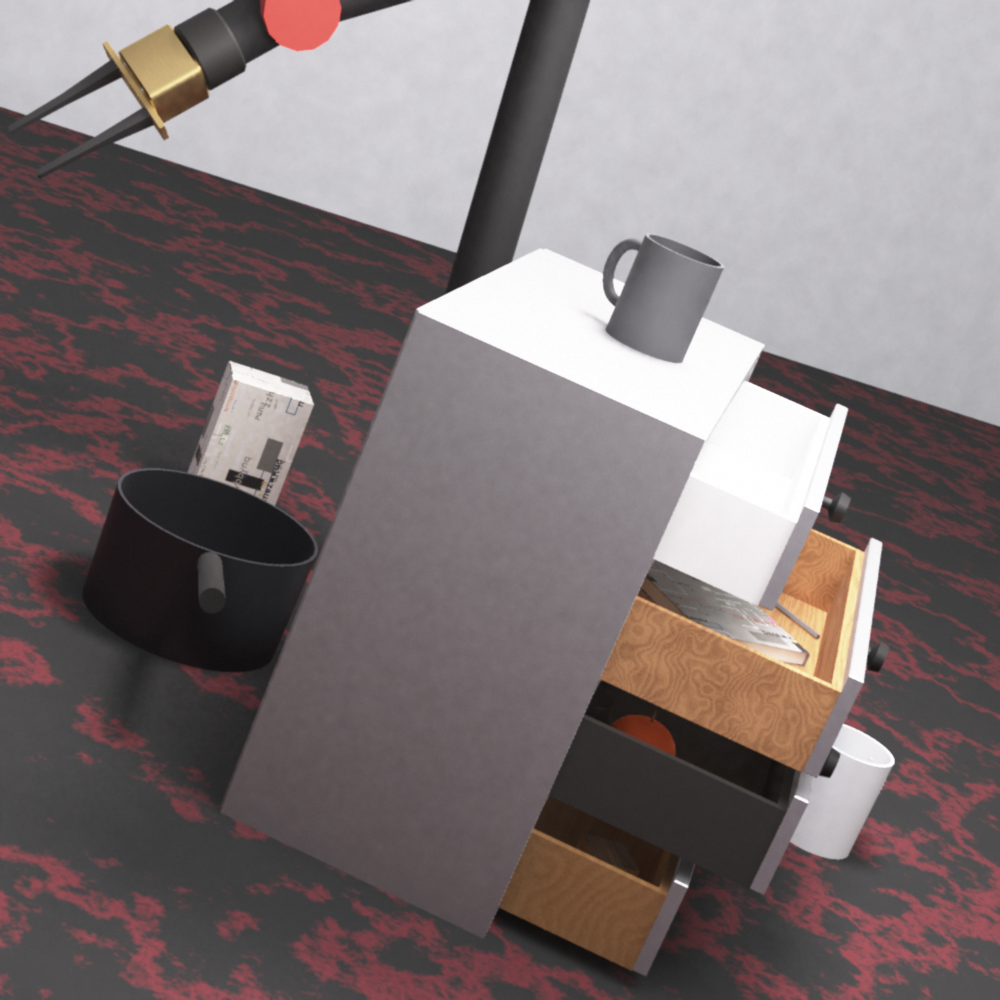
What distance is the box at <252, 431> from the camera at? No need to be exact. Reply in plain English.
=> It's roughly 7 ft from the lens.
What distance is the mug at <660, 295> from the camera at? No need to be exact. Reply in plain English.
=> It's roughly 6 ft from the lens.
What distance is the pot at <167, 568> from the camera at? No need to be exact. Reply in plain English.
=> It's roughly 6 ft from the lens.
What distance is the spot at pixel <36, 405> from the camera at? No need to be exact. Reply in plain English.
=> It's roughly 8 ft from the lens.
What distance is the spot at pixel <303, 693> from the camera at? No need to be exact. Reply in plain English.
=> It's roughly 5 ft from the lens.
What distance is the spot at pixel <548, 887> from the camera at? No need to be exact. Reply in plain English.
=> It's roughly 5 ft from the lens.
